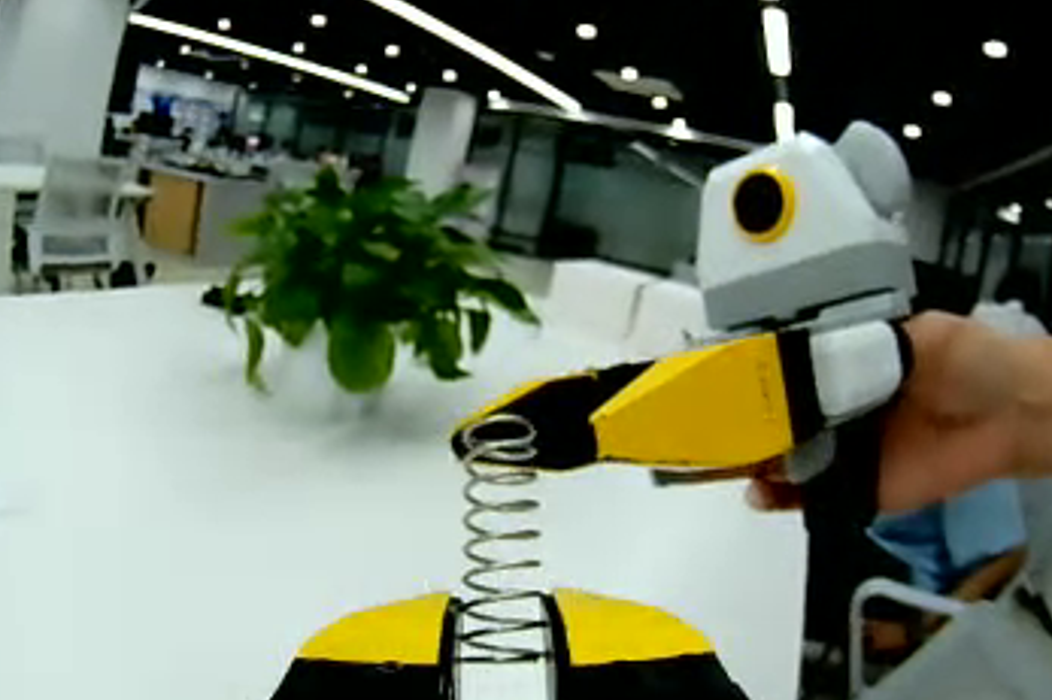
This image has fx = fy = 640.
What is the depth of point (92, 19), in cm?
456.6
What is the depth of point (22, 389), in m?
0.59
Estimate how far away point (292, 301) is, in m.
0.69
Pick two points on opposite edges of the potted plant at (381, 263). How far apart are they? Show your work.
Actual size ≈ 23.8 cm
Endpoints: (373, 390), (387, 179)
Apparent size = √((387 − 373)² + (390 − 179)²) = 211 px
